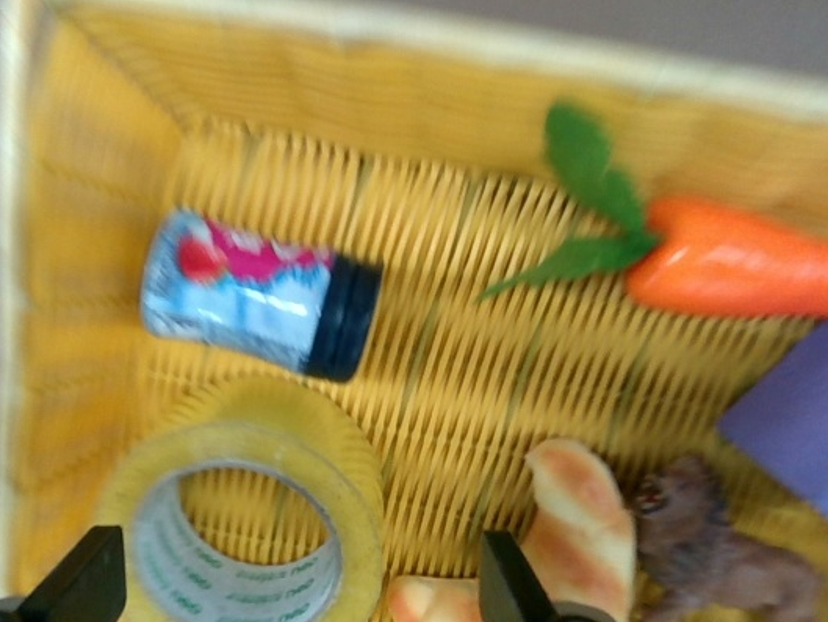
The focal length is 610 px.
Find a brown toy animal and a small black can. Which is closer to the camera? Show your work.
Brown toy animal: pixel (720, 560), depth ≈ 23.7 cm
Small black can: pixel (257, 293), depth ≈ 20.6 cm
Comparison: 20.6 < 23.7
Closer: small black can
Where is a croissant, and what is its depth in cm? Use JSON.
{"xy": [579, 525], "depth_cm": 23.8}
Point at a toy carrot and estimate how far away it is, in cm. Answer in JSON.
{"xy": [736, 259], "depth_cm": 20.7}
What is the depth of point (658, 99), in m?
0.174
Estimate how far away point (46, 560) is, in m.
0.247
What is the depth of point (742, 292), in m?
0.212
